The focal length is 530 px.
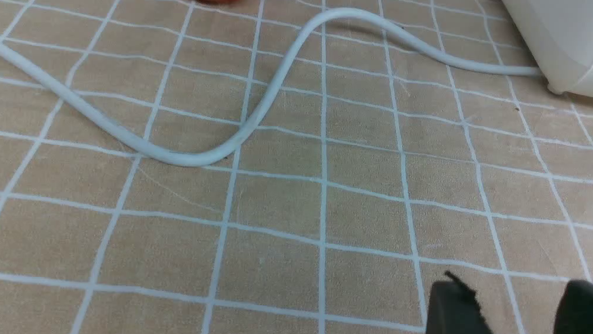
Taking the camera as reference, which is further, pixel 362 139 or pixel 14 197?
pixel 362 139

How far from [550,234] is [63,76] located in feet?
0.95

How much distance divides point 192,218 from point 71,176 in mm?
61

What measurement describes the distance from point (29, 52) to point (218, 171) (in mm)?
136

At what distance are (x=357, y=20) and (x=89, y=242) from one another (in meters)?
0.28

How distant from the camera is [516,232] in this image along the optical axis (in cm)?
29.6

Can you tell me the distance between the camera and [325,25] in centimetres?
40.9

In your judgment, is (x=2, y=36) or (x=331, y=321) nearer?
(x=331, y=321)

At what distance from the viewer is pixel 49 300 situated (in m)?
0.21

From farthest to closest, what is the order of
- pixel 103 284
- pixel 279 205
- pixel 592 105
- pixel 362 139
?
pixel 592 105 > pixel 362 139 > pixel 279 205 > pixel 103 284

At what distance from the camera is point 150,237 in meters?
0.24

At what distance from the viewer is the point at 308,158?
300mm

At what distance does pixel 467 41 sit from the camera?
1.453ft

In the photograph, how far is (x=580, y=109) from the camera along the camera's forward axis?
404 millimetres

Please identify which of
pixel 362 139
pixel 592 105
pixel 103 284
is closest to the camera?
pixel 103 284

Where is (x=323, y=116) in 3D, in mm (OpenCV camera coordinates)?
(17, -31, 330)

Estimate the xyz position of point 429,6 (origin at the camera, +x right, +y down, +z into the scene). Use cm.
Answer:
(11.7, -14.1, 47.3)

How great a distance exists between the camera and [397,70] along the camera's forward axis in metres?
0.39

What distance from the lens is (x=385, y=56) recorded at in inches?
15.68

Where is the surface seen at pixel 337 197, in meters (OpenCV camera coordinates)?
(0.022, 0.016, 0.284)

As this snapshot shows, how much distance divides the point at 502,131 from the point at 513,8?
0.15 m

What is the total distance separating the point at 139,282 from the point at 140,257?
13 mm

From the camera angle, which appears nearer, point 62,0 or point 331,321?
point 331,321
